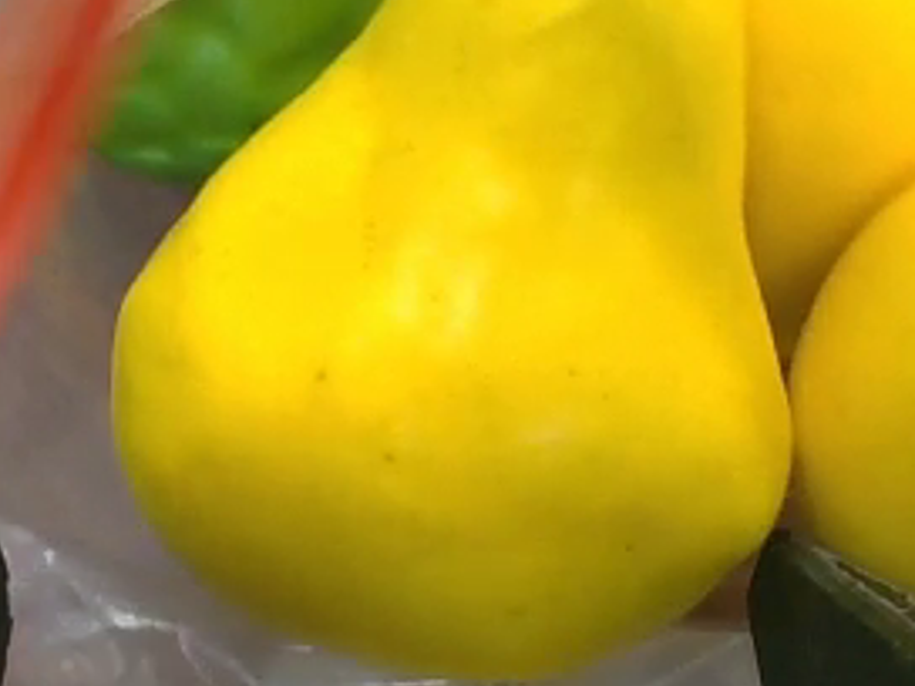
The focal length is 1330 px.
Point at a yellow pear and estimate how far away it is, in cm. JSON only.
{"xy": [445, 290], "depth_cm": 12.0}
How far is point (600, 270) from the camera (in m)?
0.123
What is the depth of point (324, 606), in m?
0.133
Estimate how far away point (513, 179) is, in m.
0.122
